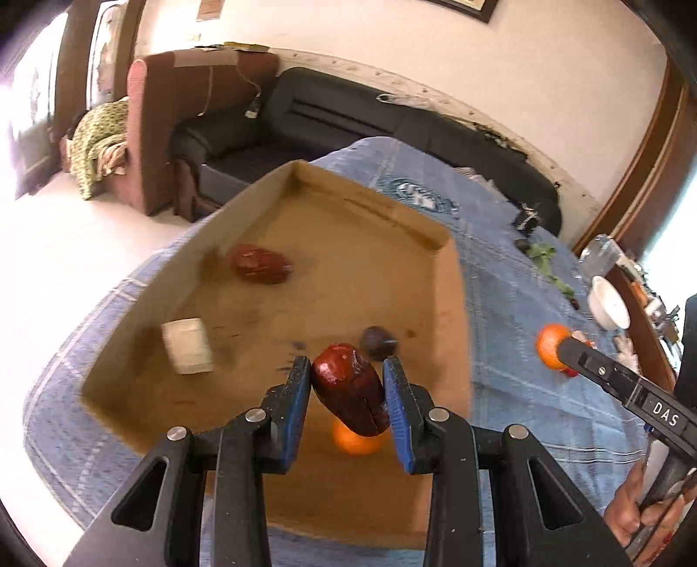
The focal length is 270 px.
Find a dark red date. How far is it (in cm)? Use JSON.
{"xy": [349, 395], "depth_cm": 10.8}
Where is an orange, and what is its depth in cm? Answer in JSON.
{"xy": [357, 442], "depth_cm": 12.5}
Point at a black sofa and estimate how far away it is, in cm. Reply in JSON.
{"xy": [349, 127], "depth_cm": 121.0}
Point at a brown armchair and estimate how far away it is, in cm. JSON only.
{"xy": [183, 114], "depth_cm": 91.5}
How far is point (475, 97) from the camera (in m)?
1.086
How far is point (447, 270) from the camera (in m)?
0.264
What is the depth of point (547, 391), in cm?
22.8
